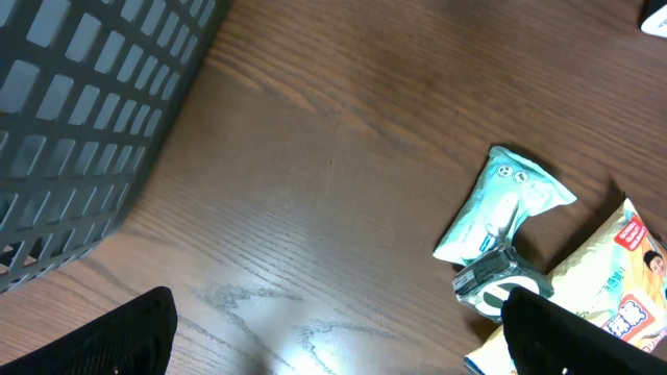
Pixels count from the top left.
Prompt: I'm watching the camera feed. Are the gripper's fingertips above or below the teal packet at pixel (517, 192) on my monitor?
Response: The gripper's fingertips appear below the teal packet at pixel (517, 192) in the picture.

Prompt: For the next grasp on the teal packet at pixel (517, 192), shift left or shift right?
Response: For the teal packet at pixel (517, 192), it's right.

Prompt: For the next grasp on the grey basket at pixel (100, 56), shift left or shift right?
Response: For the grey basket at pixel (100, 56), it's left.

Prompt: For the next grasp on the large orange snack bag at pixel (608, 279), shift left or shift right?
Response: For the large orange snack bag at pixel (608, 279), it's right.

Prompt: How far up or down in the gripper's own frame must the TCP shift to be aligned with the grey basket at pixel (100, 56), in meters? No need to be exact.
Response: The up/down offset of the grey basket at pixel (100, 56) from the tool axis, in gripper coordinates, is 0.06 m up.

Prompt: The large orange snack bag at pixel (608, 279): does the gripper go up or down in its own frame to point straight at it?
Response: For pointing at the large orange snack bag at pixel (608, 279), the required vertical shift in gripper coordinates is down.

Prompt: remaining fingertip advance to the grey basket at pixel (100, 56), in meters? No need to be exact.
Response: About 0.13 m, forward only.

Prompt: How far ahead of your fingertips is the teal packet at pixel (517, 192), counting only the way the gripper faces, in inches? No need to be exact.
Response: 8 in from the fingertips.

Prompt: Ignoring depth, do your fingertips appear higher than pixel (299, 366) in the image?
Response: Yes.

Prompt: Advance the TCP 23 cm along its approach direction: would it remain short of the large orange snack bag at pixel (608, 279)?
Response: no

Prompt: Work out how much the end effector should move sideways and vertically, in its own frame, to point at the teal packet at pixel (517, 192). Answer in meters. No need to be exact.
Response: The alignment correction needed for the teal packet at pixel (517, 192) in the gripper's frame is 0.17 m to the right and 0.07 m down.

